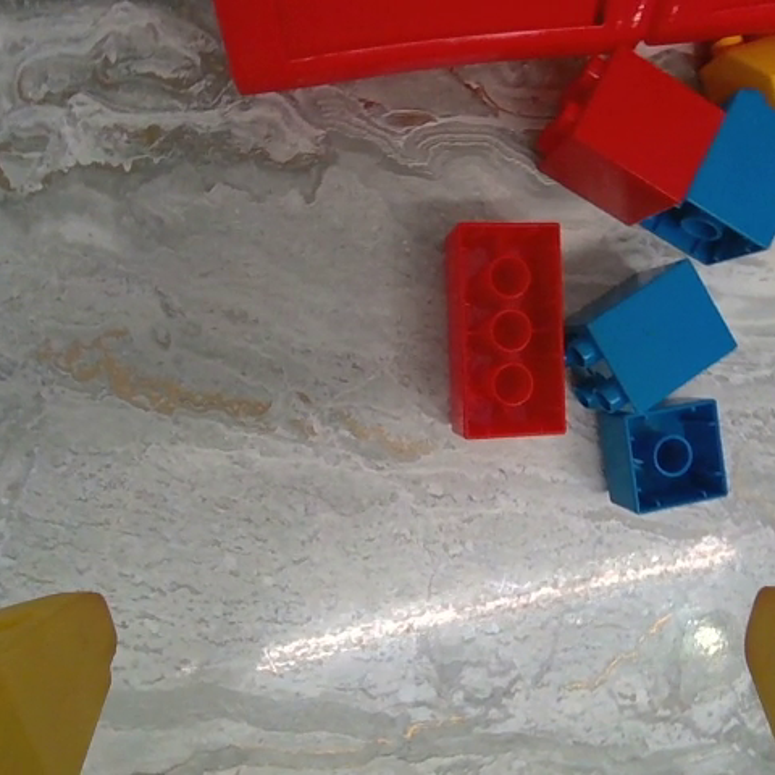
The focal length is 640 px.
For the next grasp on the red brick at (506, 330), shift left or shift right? Right.
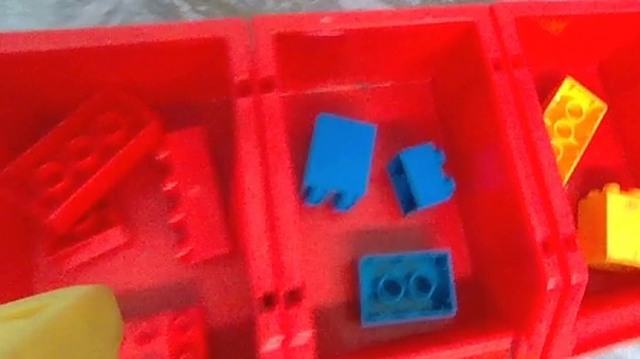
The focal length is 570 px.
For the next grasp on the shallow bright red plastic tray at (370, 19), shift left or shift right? Left.
